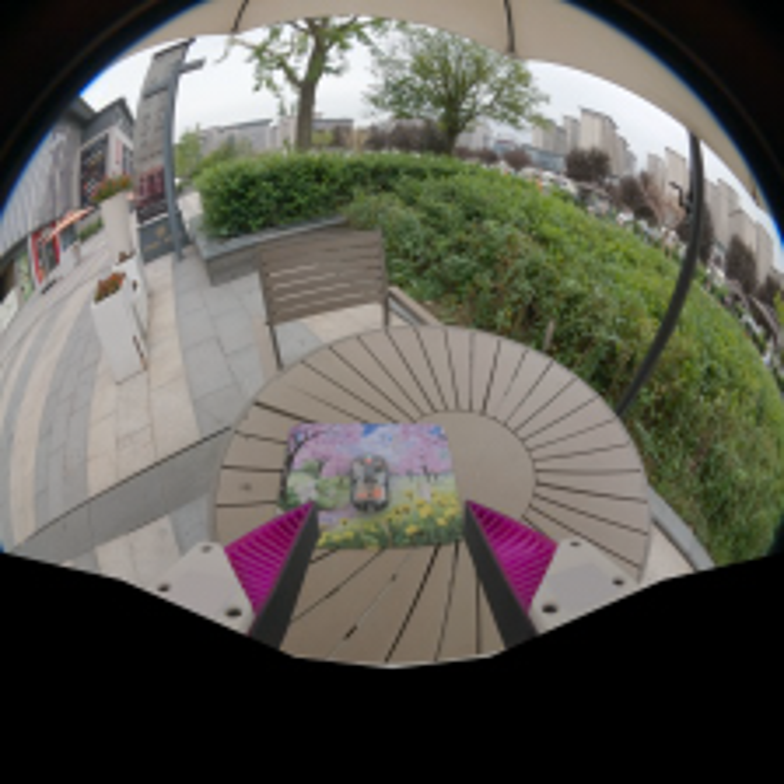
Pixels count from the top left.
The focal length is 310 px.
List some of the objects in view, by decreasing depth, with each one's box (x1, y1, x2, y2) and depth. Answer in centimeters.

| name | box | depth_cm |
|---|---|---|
| green hedge | [196, 154, 466, 238] | 255.3 |
| brown slatted chair | [259, 228, 388, 371] | 108.8 |
| floral mouse pad | [280, 424, 462, 550] | 42.4 |

